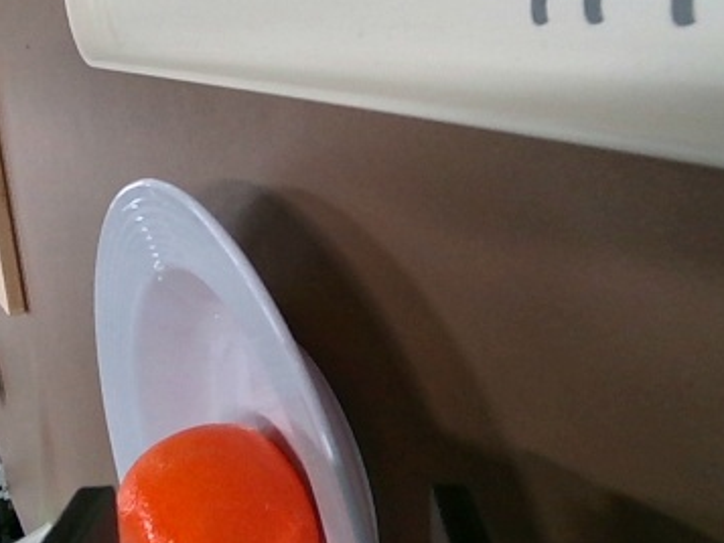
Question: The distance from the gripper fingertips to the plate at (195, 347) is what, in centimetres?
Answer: 14.3 cm

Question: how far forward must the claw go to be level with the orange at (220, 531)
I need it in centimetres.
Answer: 6.0 cm

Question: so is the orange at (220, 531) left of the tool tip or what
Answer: yes

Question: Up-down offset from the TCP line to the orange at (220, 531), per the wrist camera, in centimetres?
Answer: down 3.5 cm

